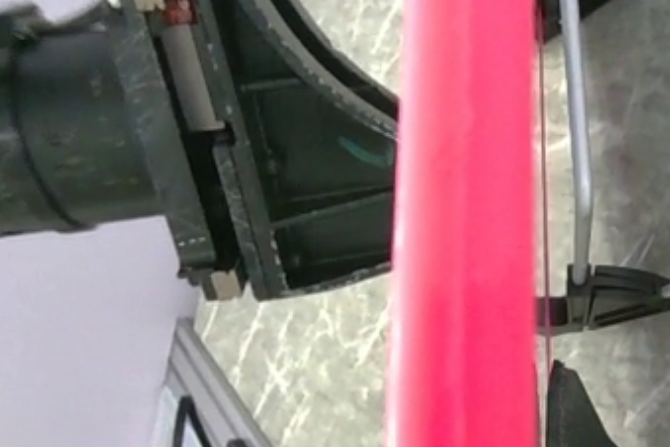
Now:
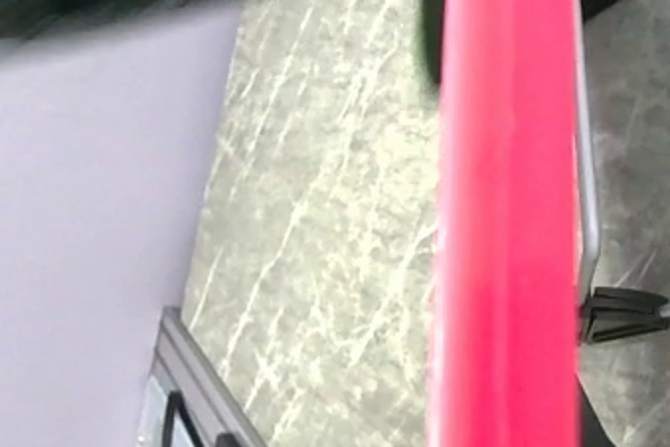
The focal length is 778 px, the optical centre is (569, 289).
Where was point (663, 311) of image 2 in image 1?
[664, 291]
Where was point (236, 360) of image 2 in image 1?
[247, 367]
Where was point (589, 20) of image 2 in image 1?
[590, 13]
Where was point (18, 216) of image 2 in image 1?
hidden
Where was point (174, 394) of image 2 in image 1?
[185, 399]
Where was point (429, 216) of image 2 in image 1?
hidden
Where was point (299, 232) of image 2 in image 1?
hidden
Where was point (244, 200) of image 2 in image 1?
hidden
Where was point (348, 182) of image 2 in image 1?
hidden
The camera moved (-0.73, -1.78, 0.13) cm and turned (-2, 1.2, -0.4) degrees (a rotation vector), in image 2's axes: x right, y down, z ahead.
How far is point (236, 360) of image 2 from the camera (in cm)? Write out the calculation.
Match in image 1: (247, 367)
Lens distortion: small
Without the rotation = (247, 367) rotated by (2, -1.2, 0.4) degrees = (228, 338)
Shift in y = 338 − 360 = -22 px
Pixels from centre = 338 − 289 = 49 px
Depth = (focal length × move down − pixels from centre × move ahead) ÷ shift = (778 × (-1.78) − 49 × 0.13) ÷ (-22) = (-1384.84 − 6.37) ÷ (-22) = -1391.21 ÷ (-22) = 63.2 cm
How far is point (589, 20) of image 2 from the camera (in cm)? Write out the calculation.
Match in image 1: (590, 13)
Lens distortion: small
Without the rotation = (590, 13) rotated by (2, -1.2, 0.4) degrees = (576, -18)
Shift in y = -18 − 20 = -38 px
Pixels from centre = -18 − 289 = -307 px
Depth = (focal length × move down − pixels from centre × move ahead) ÷ shift = (778 × (-1.78) − (-307) × 0.13) ÷ (-38) = (-1384.84 − (-39.91)) ÷ (-38) = -1344.93 ÷ (-38) = 35.4 cm
